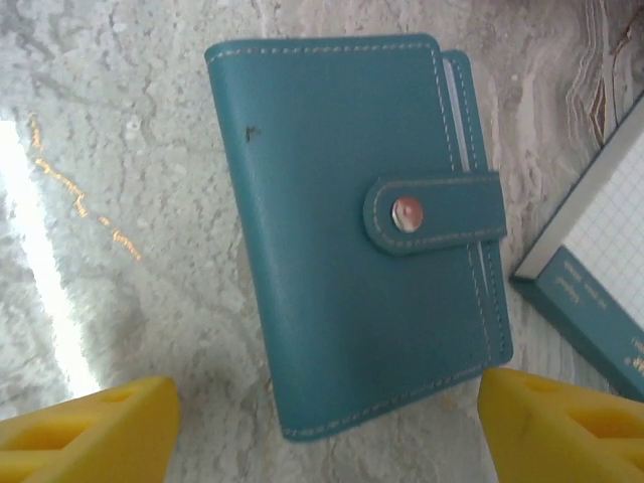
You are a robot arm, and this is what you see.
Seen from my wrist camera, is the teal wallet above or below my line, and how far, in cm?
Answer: up: 2.8
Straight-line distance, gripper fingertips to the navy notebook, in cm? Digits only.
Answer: 9.8
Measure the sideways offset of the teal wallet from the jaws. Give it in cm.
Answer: right: 0.7
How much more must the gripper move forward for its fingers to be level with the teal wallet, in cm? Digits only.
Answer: 2.9
